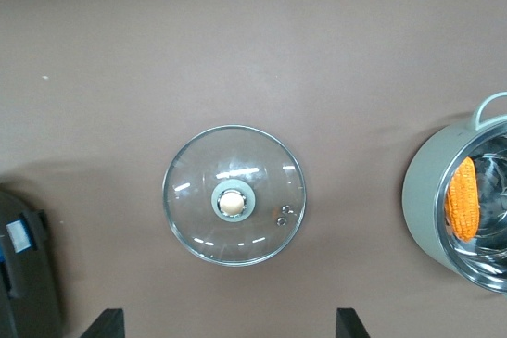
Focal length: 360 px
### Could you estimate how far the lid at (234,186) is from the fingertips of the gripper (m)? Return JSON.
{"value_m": 0.418}

